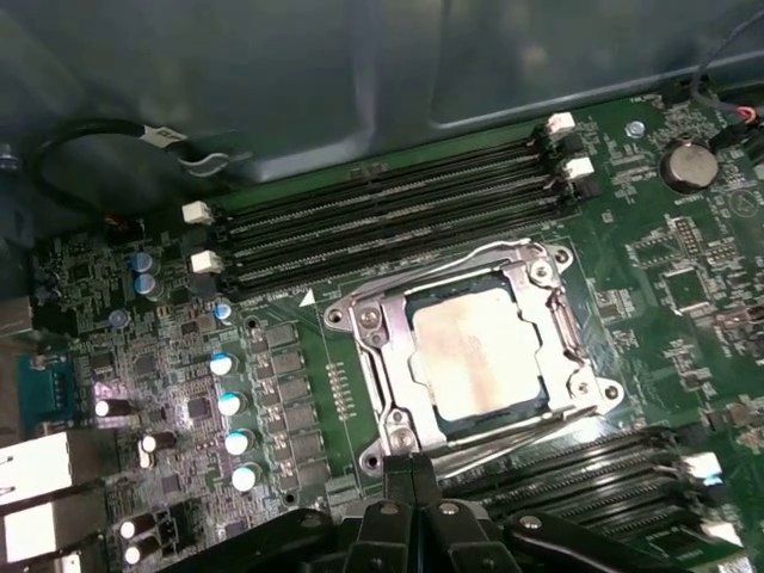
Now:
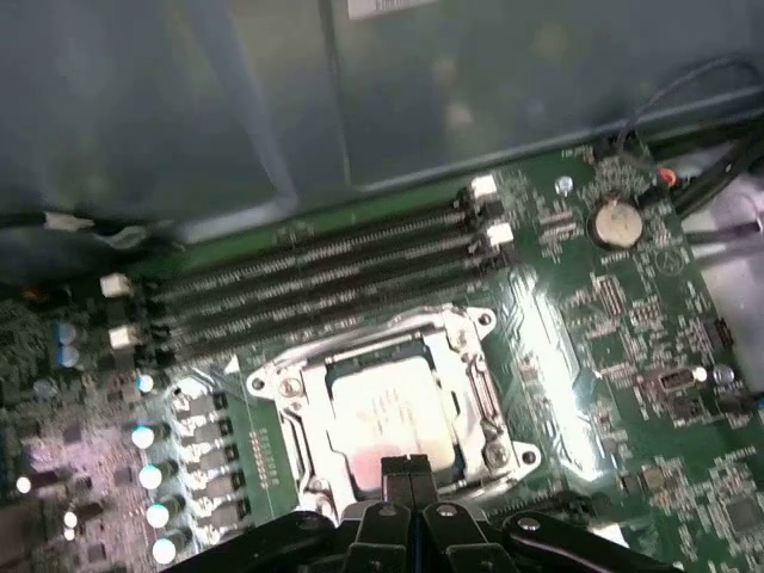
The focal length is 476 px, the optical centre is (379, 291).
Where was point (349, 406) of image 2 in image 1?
[429, 337]
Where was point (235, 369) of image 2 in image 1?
[311, 302]
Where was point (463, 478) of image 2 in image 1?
[548, 410]
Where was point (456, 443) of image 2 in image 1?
[539, 374]
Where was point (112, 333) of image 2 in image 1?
[194, 258]
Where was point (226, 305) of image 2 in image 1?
[300, 238]
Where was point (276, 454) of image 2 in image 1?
[354, 386]
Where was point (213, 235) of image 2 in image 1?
[287, 172]
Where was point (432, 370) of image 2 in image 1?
[513, 302]
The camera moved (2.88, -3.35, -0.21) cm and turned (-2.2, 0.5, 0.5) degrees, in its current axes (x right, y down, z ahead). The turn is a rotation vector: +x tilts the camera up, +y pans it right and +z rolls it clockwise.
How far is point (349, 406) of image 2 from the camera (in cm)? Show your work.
Same point in image 1: (429, 337)
Lens distortion: small
Corrected for the turn = (429, 337) rotated by (2.2, -0.5, -0.5) degrees = (425, 318)
Parallax in y = 318 − 406 = -88 px
Pixels from centre = 318 − 291 = 27 px
Depth = (focal length × move down − pixels from centre × move ahead) / parallax = (476 × (-3.35) − 27 × (-0.21)) / (-88) = (-1594.6 − (-5.67)) / (-88) = -1588.93 / (-88) = 18.1 cm
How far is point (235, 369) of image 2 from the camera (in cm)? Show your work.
Same point in image 1: (311, 302)
Lens distortion: small
Corrected for the turn = (311, 302) rotated by (2.2, -0.5, -0.5) degrees = (307, 284)
Parallax in y = 284 − 369 = -85 px
Pixels from centre = 284 − 291 = -7 px
Depth = (focal length × move down − pixels from centre × move ahead) / parallax = (476 × (-3.35) − (-7) × (-0.21)) / (-85) = (-1594.6 − 1.47) / (-85) = -1596.07 / (-85) = 18.8 cm
